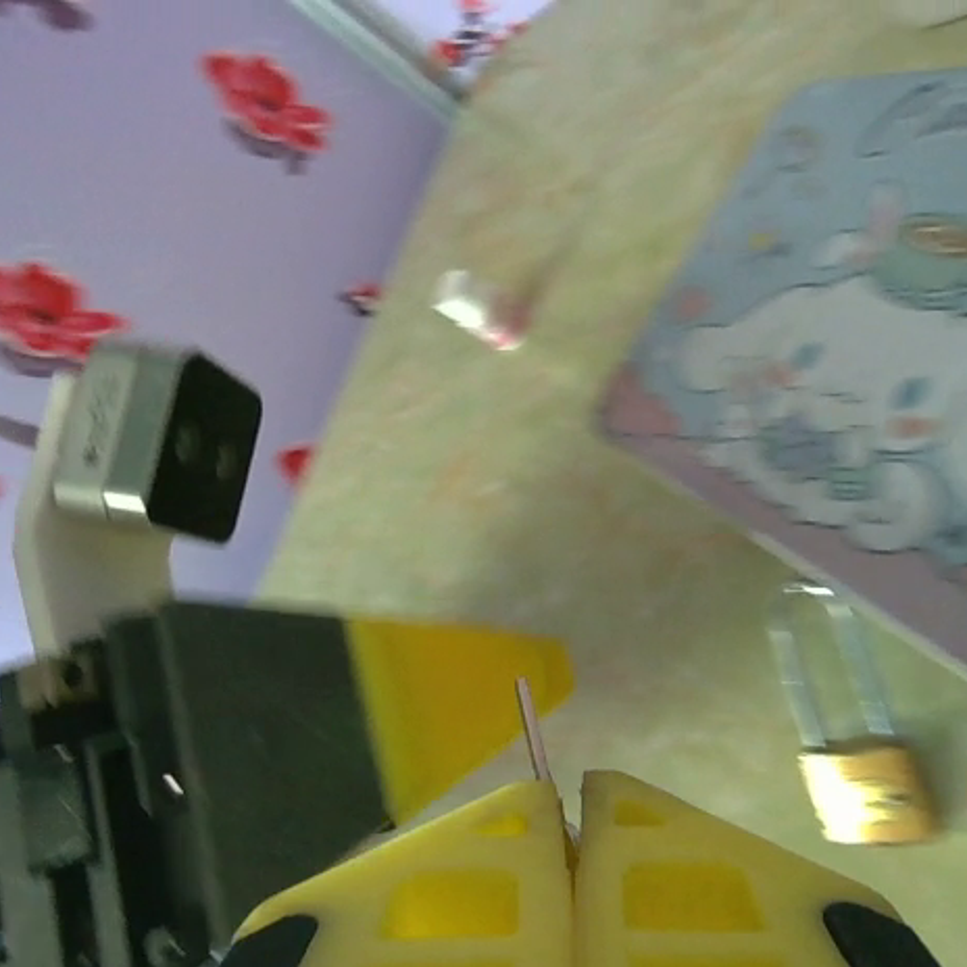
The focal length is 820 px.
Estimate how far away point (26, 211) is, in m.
0.631
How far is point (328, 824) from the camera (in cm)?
13.0
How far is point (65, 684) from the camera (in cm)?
15.1
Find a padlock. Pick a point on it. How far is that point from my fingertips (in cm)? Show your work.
Where the fingertips would meet: pixel (569, 819), depth ≈ 9.3 cm
Padlock: pixel (870, 797), depth ≈ 21.1 cm
Ahead = object depth − fingertip depth = 21.1 − 9.3 = 11.8 cm
Right of the fingertips ≈ 8.1 cm
Down from the fingertips ≈ 4.1 cm
Straight-line distance = √(ahead² + right² + down²) = √(11.8² + 8.1² + 4.1²) = 14.9 cm
